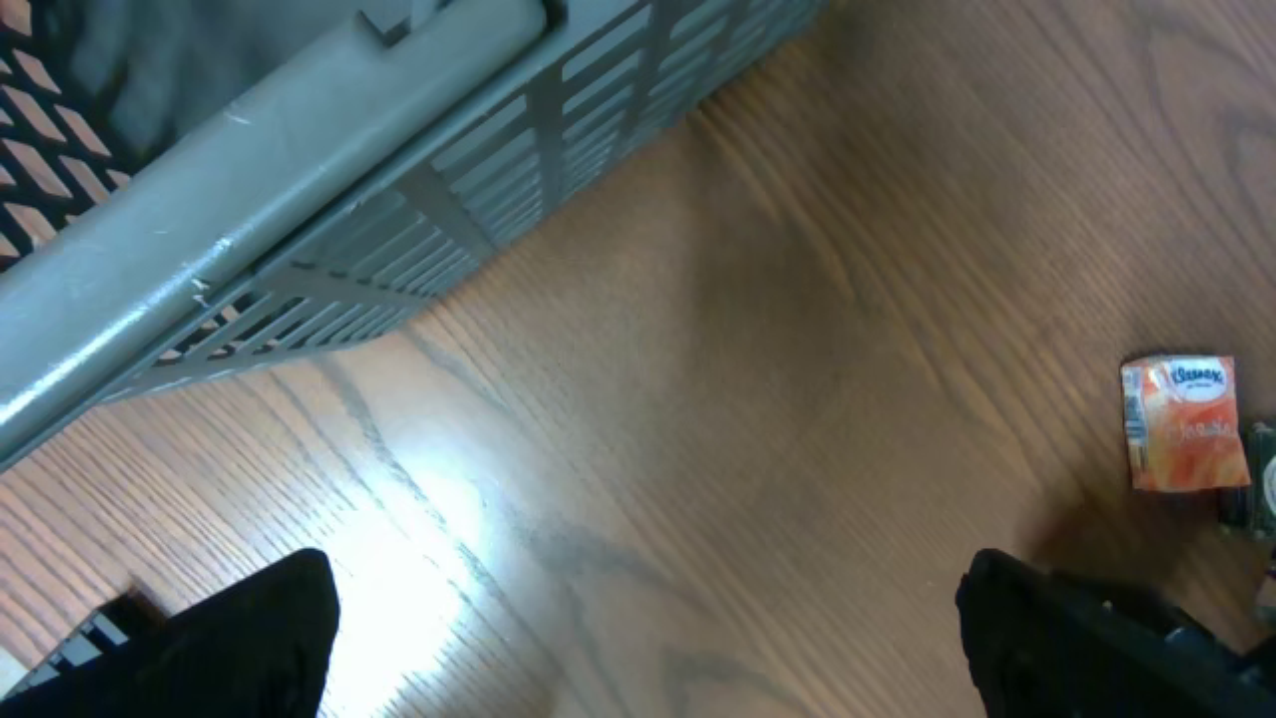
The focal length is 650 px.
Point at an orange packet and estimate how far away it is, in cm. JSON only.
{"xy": [1185, 447], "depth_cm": 35.4}
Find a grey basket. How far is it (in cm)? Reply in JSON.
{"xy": [325, 206], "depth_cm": 12.4}
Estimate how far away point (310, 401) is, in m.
0.341
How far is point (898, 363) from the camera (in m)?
0.370
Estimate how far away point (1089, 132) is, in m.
0.385
